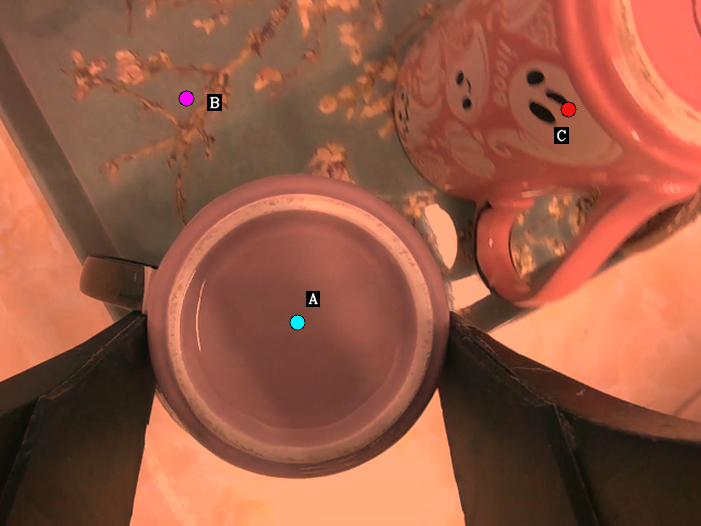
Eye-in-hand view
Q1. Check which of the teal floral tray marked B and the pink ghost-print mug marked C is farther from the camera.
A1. The teal floral tray, it's more distant.

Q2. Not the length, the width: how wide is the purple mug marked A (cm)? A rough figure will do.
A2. That'd be about 8 centimeters.

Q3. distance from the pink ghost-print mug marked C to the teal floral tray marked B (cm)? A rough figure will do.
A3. Roughly 15 centimeters in a straight line.

